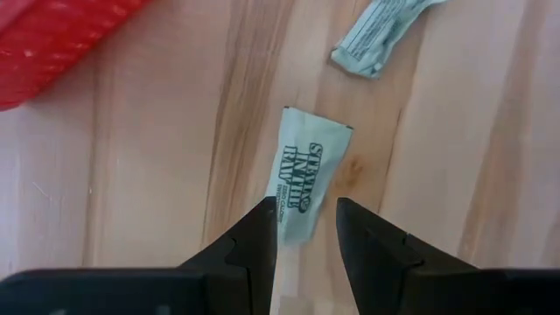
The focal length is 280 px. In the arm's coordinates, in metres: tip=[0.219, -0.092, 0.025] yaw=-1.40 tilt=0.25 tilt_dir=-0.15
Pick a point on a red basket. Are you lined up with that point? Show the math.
Red basket: pixel (51, 29)
Spot straight below the gripper: (299, 194)
Offset right in the picture ≈ -0.083 m
Offset up in the picture ≈ 0.062 m
Picture right, in the arm's axes = (cos(yaw), sin(yaw)) = (cos(-1.40), sin(-1.40)) = (0.170, -0.985)
Picture up, in the arm's axes = (-sin(yaw), cos(yaw)) = (0.985, 0.170)
Move = offset right × picture right + offset up × picture up = -0.083 × (0.170, -0.985) + 0.062 × (0.985, 0.170) = (0.047, 0.092) m
New position = tip + move = (0.219, -0.092) + (0.047, 0.092) = (0.266, 0.000) m
Length of the move = √(0.047² + 0.092²) = 0.103 m
Lined up (within 0.02 m)? 0.103 ≥ 0.02, so no
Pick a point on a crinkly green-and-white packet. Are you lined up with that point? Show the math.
Crinkly green-and-white packet: pixel (313, 138)
Spot straight below the gripper: (299, 194)
Offset right in the picture ≈ 0.007 m
Offset up in the picture ≈ 0.026 m
Picture right, in the arm's axes = (cos(yaw), sin(yaw)) = (cos(-1.40), sin(-1.40)) = (0.170, -0.985)
Picture up, in the arm's axes = (-sin(yaw), cos(yaw)) = (0.985, 0.170)
Move = offset right × picture right + offset up × picture up = 0.007 × (0.170, -0.985) + 0.026 × (0.985, 0.170) = (0.027, -0.002) m
New position = tip + move = (0.219, -0.092) + (0.027, -0.002) = (0.246, -0.094) m
Length of the move = √(0.027² + (-0.002)²) = 0.027 m
Lined up (within 0.02 m)? 0.027 ≥ 0.02, so no
